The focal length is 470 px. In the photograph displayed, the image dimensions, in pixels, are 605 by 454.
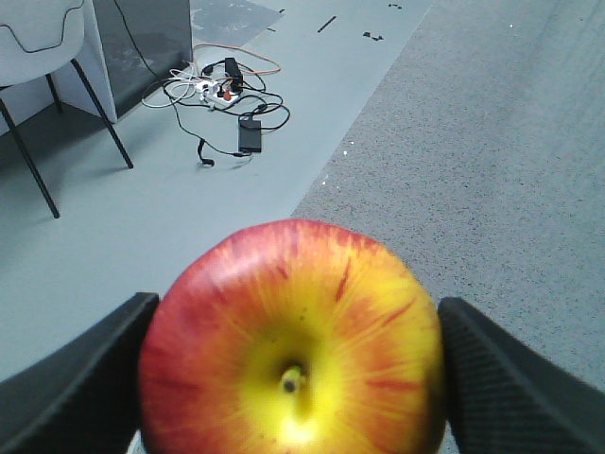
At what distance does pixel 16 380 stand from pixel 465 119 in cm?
91.1

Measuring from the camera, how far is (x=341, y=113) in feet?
7.70

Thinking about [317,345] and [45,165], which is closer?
[317,345]

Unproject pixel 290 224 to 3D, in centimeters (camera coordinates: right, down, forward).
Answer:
(-0.2, 0.3, 11.0)

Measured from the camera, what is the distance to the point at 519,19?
1244 mm

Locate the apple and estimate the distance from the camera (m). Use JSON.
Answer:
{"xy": [294, 340], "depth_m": 0.099}

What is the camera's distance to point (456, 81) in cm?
98.3

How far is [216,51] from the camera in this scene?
2.63m

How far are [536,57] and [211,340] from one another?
1222mm

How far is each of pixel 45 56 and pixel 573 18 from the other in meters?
1.54

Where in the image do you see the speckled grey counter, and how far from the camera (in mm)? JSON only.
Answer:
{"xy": [492, 143], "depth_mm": 847}

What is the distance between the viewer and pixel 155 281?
157.1cm

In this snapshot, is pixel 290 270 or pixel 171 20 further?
pixel 171 20

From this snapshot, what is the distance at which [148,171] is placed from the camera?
6.301ft

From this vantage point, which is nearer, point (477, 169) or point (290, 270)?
point (290, 270)

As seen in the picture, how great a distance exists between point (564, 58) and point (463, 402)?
4.095ft

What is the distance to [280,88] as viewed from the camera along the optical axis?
2.44 metres

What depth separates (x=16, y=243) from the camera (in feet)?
5.30

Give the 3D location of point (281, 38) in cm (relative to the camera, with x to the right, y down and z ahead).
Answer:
(-11.4, -104.8, 281.9)
